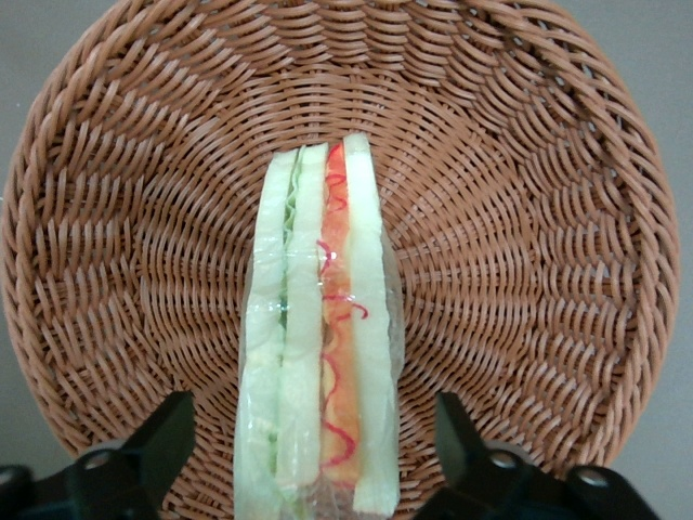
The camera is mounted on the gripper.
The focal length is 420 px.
Which way — left or right — should the gripper slide to avoid the wicker basket at pixel (x=541, y=217)?
=> Left
Toward the wicker basket at pixel (x=541, y=217): must the sandwich at pixel (x=319, y=347) shift left or right in the frame?
=> Right
Suppose the sandwich at pixel (x=319, y=347) doesn't move. Would the wicker basket at pixel (x=541, y=217) have to travel farther from the camera or closer to the camera to reach it?
=> Closer
Is the wicker basket at pixel (x=541, y=217) down or up from the sandwich at pixel (x=319, y=347), going by the image?
=> Up
